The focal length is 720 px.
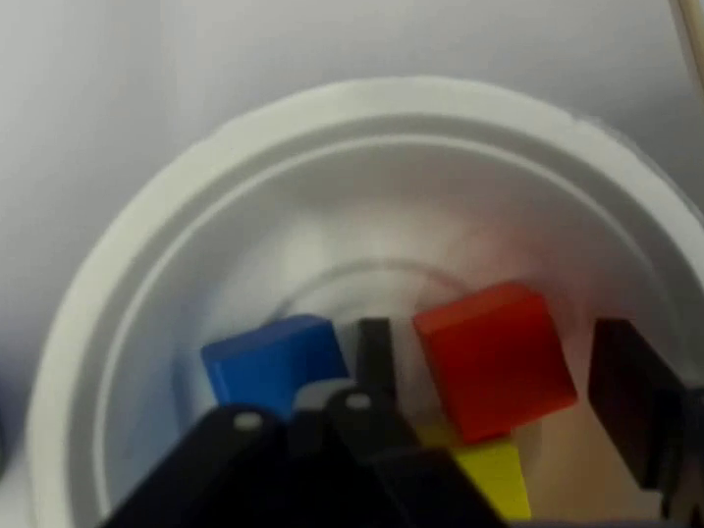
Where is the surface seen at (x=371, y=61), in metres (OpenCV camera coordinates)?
(0.006, -0.059, 0.211)

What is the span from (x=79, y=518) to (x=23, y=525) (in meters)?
0.076

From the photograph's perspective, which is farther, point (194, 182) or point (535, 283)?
point (535, 283)

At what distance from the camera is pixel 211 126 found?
0.207m

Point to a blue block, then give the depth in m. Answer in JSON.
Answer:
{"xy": [276, 358], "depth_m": 0.174}

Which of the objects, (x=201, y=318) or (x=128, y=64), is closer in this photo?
(x=201, y=318)

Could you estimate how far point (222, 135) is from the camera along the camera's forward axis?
14.6 centimetres

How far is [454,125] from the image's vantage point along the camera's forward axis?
0.499 ft

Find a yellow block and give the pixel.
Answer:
(496, 488)

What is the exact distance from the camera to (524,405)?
0.179 metres

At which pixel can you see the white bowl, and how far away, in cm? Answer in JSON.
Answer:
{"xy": [394, 97], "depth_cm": 14.8}

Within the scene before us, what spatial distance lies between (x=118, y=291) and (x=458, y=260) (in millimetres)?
95

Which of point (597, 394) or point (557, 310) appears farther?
point (557, 310)

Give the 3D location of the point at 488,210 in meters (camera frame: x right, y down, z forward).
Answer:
(0.034, -0.013, 0.182)

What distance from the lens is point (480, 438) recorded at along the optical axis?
0.590ft

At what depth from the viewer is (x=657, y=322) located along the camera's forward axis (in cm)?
17.7

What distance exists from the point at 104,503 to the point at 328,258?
8.3 centimetres

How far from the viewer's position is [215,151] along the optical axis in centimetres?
14.6

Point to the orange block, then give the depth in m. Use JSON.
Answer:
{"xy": [502, 364], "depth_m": 0.179}

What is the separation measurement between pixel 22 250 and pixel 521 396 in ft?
0.464

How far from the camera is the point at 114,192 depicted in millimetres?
204
